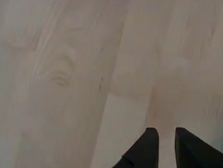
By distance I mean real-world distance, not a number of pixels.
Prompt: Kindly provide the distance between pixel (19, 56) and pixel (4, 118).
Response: 7.1cm

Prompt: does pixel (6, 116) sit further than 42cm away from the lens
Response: Nope

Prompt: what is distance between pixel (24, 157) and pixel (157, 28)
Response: 20.2cm

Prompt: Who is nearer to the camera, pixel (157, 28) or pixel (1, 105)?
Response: Pixel (157, 28)

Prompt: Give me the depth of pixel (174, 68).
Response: 22.1cm

